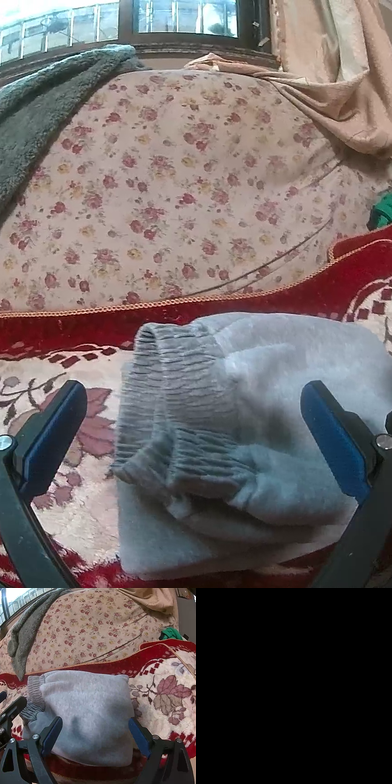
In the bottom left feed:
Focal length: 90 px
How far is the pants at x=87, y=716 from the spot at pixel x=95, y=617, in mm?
530 mm
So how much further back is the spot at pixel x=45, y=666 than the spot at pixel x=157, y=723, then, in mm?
290 mm
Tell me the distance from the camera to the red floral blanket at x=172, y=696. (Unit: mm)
224 mm
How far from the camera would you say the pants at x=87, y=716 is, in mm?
154 mm
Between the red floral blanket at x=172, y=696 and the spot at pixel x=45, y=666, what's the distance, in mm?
652 mm
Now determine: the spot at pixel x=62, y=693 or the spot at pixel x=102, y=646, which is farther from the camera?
the spot at pixel x=102, y=646
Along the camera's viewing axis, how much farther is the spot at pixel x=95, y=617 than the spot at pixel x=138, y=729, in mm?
346 mm
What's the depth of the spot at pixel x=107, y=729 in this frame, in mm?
139 mm
